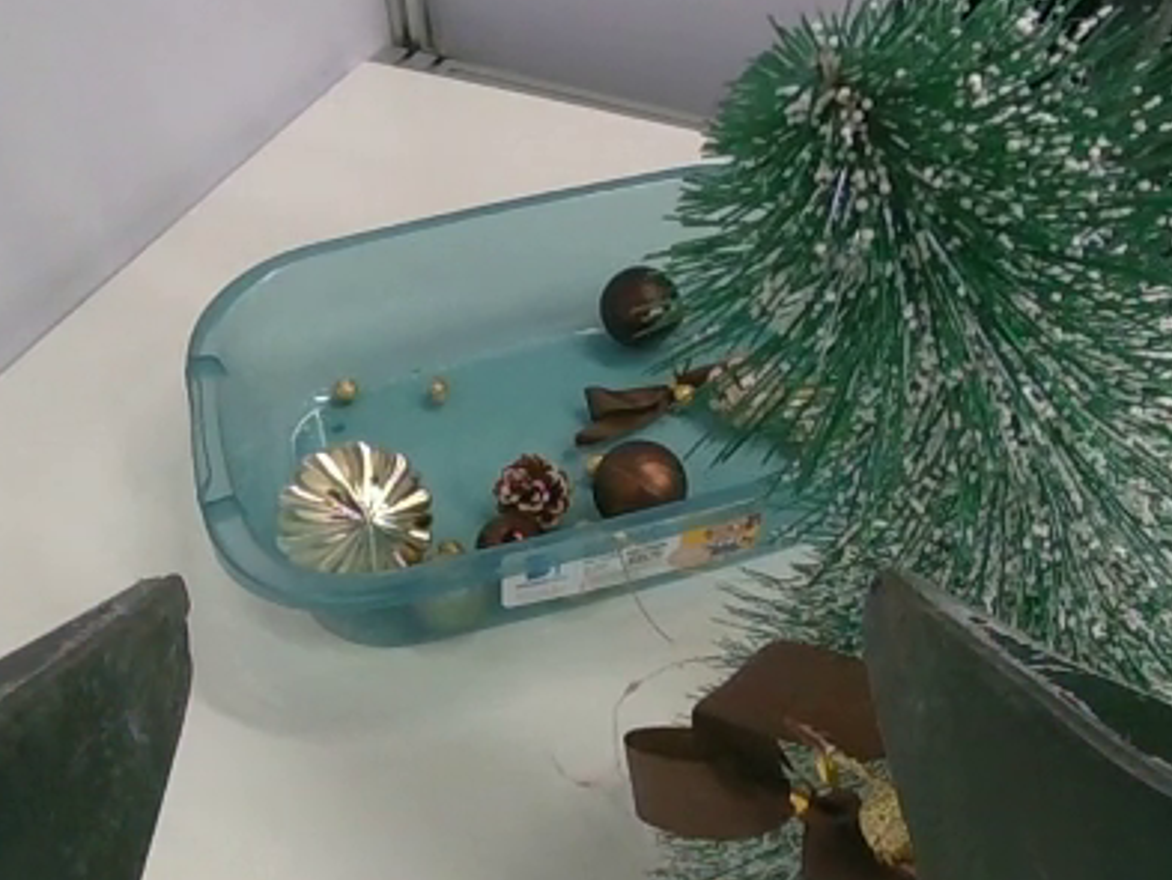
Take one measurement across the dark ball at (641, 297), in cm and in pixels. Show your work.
Physical size: about 4.5 cm
Endpoints: (641, 266), (641, 344)
Apparent size = 344 - 266 = 78 px
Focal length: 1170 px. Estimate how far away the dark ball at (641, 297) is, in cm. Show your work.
Distance from the camera = focal length * physical size / apparent size = 1170 * 4.5 / 78 = 67.5 cm
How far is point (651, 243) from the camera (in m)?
0.694
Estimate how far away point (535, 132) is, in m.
0.871
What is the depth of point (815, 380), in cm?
16.4
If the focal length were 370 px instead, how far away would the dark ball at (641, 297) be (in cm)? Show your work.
Distance from the camera = focal length * physical size / apparent size = 370 * 4.5 / 78 = 21.3 cm
